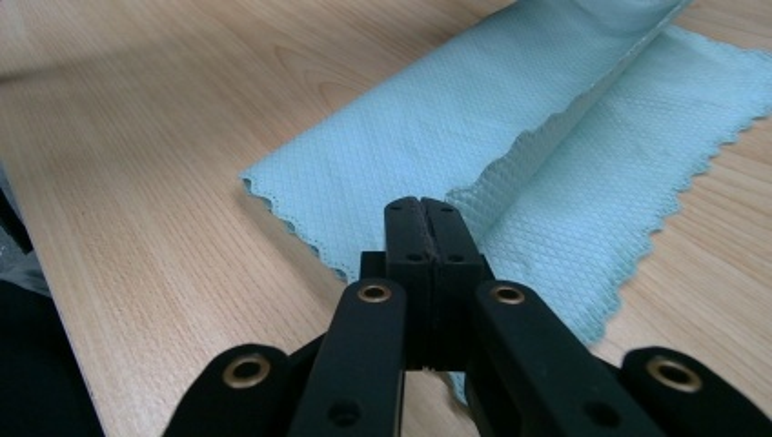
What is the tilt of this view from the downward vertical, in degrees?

approx. 37°

